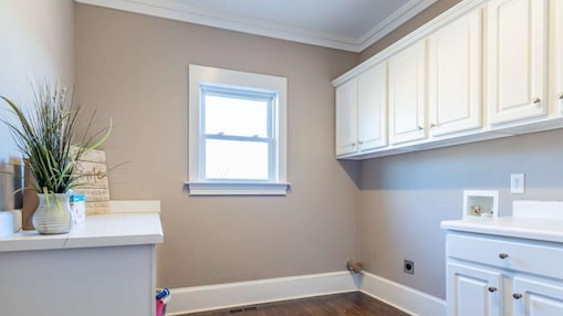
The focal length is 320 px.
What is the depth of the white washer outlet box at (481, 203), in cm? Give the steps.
Opposite edges: (462, 203), (499, 203)
Actual size ≈ 24.6 cm
Apparent size = 499 - 462 = 37 px
Depth = focal length · actual size / apparent size = 320 · 24.6 / 37 = 212.8 cm
